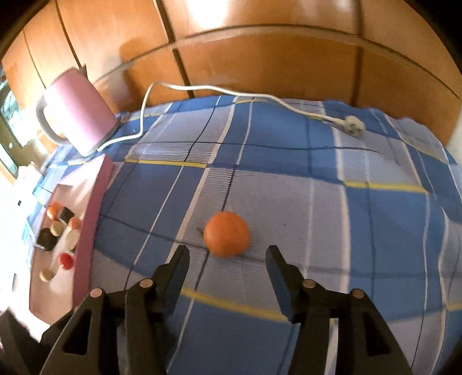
If the arm must grab whichever item is horizontally nearer the left edge of the image, which does it take, the orange fruit at column 227, row 237 or the pink kettle? the pink kettle
If a caption for this image read 'the pink kettle is on the right, the orange fruit at column 227, row 237 is on the left', would the caption contain an error? yes
In top-left-origin pixel coordinates, is the y of the orange fruit at column 227, row 237 minus the y of the pink kettle negative or positive? positive
Suppose a radar at the camera lens pinged once. Would the echo off the pink kettle arrive after the echo off the orange fruit at column 227, row 237? yes
